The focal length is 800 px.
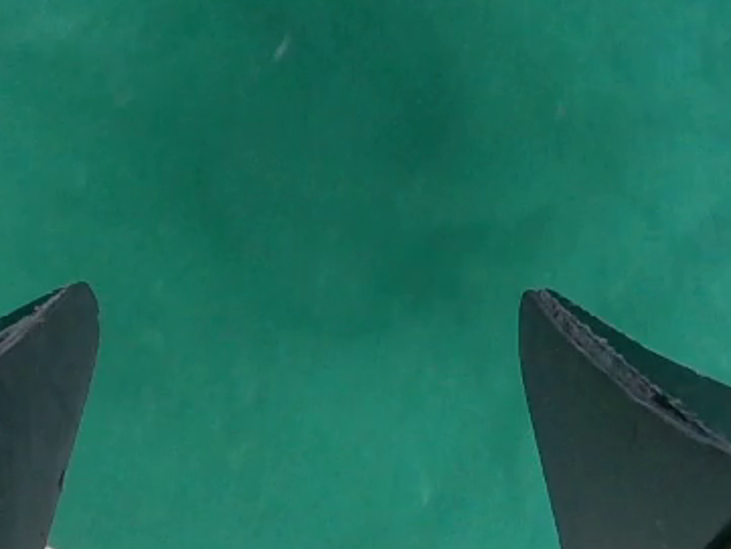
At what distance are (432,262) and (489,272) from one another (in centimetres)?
1.5

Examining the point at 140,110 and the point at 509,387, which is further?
the point at 509,387

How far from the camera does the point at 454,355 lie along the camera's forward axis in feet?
0.725

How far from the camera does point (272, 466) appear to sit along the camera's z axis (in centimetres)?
23.5

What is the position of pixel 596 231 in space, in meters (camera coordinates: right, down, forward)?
(0.059, -0.011, 0.206)

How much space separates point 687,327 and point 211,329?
130mm

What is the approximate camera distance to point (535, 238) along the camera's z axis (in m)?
0.205

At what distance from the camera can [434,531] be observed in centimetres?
25.3

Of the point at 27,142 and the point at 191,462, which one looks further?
the point at 191,462

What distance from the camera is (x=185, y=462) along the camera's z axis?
23.2cm

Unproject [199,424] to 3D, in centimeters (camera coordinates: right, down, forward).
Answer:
(-4.7, 4.2, 22.5)

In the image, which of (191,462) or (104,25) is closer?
(104,25)

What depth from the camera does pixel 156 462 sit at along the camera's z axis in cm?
23.1

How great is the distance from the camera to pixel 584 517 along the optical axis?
0.378ft

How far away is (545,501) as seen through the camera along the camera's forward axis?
0.251 m

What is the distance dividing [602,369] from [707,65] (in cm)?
11.3

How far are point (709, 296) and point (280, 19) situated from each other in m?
0.136
